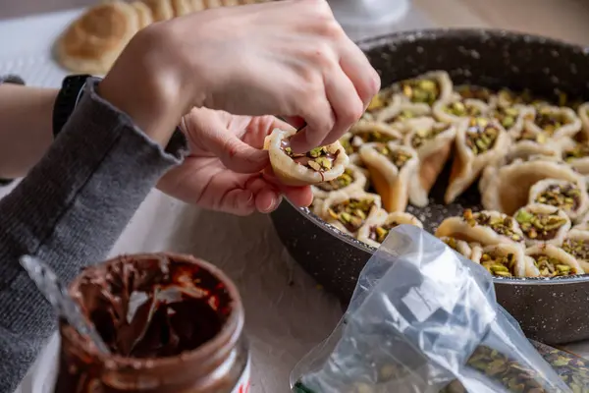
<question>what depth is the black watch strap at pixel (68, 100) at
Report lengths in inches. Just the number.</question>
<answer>29.5</answer>
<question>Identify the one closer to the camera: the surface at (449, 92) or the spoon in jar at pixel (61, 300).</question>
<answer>spoon in jar at pixel (61, 300)</answer>
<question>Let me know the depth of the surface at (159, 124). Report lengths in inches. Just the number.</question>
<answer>24.8</answer>
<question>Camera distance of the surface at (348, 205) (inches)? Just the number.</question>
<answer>35.1</answer>
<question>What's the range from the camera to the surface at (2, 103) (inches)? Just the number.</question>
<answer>30.9</answer>
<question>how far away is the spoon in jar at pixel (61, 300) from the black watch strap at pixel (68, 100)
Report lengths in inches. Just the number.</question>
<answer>9.8</answer>
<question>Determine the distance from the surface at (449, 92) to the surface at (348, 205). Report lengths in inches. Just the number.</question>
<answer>8.1</answer>
